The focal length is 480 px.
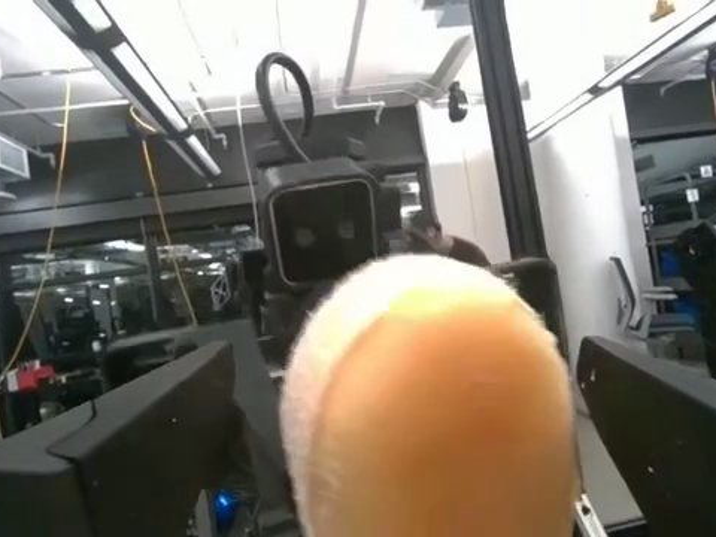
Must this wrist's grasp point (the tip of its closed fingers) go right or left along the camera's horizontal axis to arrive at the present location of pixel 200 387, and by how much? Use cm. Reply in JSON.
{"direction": "left", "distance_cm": 4.1}

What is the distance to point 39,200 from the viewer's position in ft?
14.82

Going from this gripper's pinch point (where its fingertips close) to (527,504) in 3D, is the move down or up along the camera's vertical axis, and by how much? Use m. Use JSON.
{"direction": "down", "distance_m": 0.020}

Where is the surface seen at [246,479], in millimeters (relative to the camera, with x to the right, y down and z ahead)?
(-37, 70, 160)

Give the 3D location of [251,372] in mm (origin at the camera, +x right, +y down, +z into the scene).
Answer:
(-34, 33, 154)

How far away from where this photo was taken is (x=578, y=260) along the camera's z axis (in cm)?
423.5

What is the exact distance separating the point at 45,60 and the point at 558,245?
4.41 m

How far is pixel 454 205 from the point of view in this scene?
4.53 m

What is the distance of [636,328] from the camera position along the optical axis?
12.832ft

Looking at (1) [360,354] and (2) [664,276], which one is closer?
(1) [360,354]

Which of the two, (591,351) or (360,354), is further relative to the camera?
(591,351)

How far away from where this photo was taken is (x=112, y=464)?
0.210 feet

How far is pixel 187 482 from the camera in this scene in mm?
84

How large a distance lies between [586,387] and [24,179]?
5.51 metres

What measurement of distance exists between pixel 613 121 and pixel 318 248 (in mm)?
4792

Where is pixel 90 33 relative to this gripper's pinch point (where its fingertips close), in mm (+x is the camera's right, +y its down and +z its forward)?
(-1178, -1044, 2007)

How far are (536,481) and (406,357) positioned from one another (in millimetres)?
32

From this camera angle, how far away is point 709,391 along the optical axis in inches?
2.99

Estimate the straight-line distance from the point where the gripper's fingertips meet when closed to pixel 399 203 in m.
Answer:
0.12

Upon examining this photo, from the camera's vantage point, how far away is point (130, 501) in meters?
0.07

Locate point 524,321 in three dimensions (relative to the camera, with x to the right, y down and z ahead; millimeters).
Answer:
(29, 9, 83)

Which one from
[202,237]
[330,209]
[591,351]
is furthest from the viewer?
[202,237]

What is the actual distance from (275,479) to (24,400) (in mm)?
4830

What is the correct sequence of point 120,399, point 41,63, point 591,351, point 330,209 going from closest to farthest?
point 120,399 < point 591,351 < point 330,209 < point 41,63

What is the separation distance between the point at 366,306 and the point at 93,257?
4997 millimetres

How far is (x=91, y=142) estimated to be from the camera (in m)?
4.59
